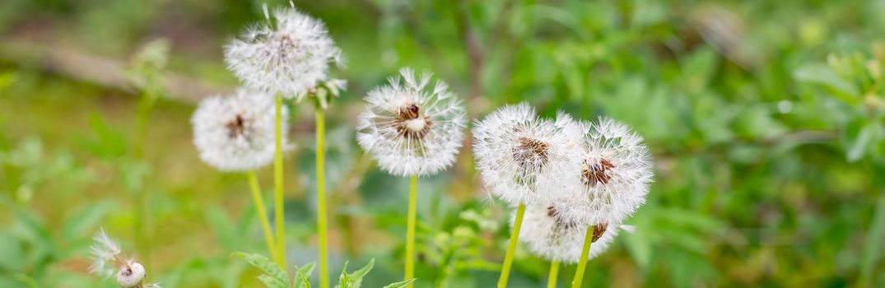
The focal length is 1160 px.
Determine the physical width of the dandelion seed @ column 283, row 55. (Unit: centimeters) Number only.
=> 4
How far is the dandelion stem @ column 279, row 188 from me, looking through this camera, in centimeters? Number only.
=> 47
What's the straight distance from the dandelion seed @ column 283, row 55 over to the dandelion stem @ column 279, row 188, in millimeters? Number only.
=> 54
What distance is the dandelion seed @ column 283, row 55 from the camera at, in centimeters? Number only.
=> 46
